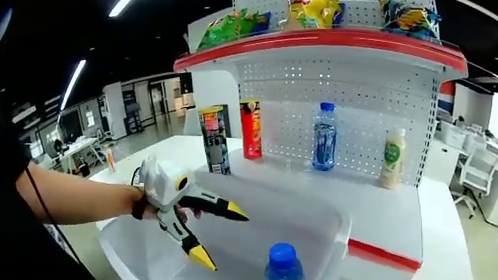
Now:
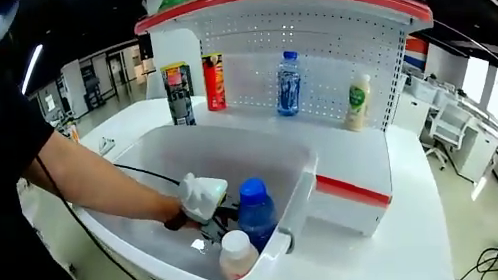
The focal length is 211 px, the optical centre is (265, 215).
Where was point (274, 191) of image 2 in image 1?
[304, 254]
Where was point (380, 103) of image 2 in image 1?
[414, 158]
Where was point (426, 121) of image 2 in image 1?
[456, 168]
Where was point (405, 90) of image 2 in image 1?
[435, 136]
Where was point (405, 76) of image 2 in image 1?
[436, 122]
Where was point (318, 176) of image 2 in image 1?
[350, 241]
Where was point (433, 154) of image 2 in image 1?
[462, 202]
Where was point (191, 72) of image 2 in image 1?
[229, 113]
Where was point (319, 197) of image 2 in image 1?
[349, 260]
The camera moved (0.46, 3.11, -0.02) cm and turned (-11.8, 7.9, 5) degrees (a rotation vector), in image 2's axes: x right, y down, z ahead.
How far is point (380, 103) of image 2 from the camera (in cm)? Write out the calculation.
Same point in image 1: (414, 158)
Lens distortion: too large to triangulate
Depth by eye: about 51.7 cm
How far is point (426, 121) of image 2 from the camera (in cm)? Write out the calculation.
Same point in image 1: (456, 168)
Lens distortion: too large to triangulate
Depth by eye: about 185.4 cm
